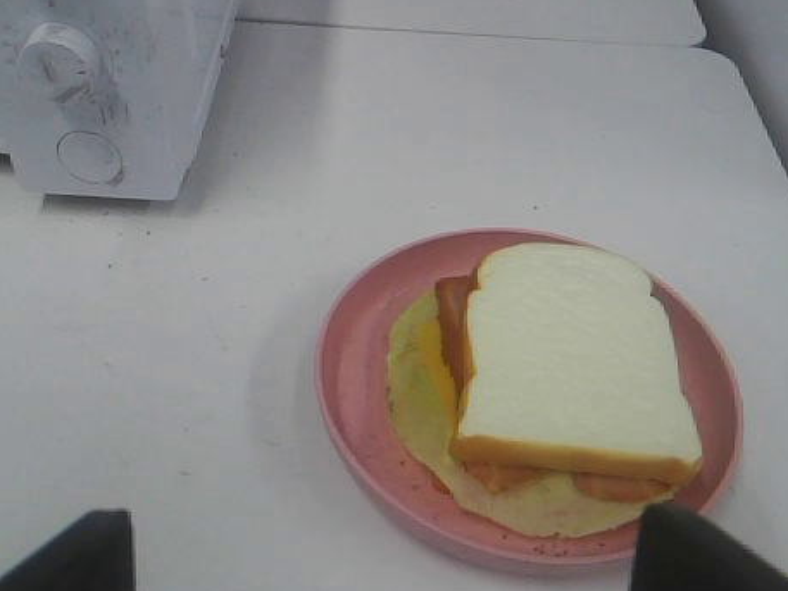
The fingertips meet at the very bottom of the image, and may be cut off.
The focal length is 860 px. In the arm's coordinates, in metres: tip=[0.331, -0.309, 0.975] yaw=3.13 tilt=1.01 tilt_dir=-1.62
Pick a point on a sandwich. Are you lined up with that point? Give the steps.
Sandwich: at (569, 371)
Going straight down, the gripper lands: below the picture
Offset right in the picture ~ 0.102 m
Offset up in the picture ~ 0.178 m
Picture right, in the arm's axes = (cos(yaw), sin(yaw)) = (cos(3.13), sin(3.13)) = (-1.000, 0.012)
Picture up, in the arm's axes = (-sin(yaw), cos(yaw)) = (-0.012, -1.000)
Move = offset right * picture right + offset up * picture up = 0.102 * (-1.000, 0.012) + 0.178 * (-0.012, -1.000) = (-0.104, -0.177) m
Goal = tip + move = (0.331, -0.309) + (-0.104, -0.177) = (0.227, -0.486) m
Distance to move = sqrt((-0.104)**2 + (-0.177)**2) = 0.205 m
Lined up (within 0.02 m)? 0.205 >= 0.02, so no
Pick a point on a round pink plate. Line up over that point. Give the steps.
Round pink plate: at (350, 379)
Going straight down, the gripper lands: below the picture
Offset right in the picture ~ 0.003 m
Offset up in the picture ~ 0.202 m
Picture right, in the arm's axes = (cos(yaw), sin(yaw)) = (cos(3.13), sin(3.13)) = (-1.000, 0.012)
Picture up, in the arm's axes = (-sin(yaw), cos(yaw)) = (-0.012, -1.000)
Move = offset right * picture right + offset up * picture up = 0.003 * (-1.000, 0.012) + 0.202 * (-0.012, -1.000) = (-0.005, -0.202) m
Goal = tip + move = (0.331, -0.309) + (-0.005, -0.202) = (0.326, -0.511) m
Distance to move = sqrt((-0.005)**2 + (-0.202)**2) = 0.202 m
Lined up before moving (within 0.02 m)? 0.202 >= 0.02, so no
